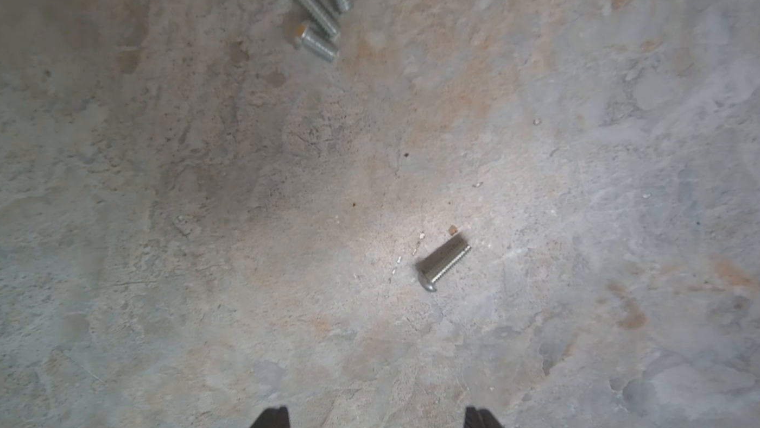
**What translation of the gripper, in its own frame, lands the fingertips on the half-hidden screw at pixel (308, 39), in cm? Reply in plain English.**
The gripper-frame move from the fingertips to the half-hidden screw at pixel (308, 39) is 2.3 centimetres left, 8.1 centimetres up and 5.9 centimetres forward.

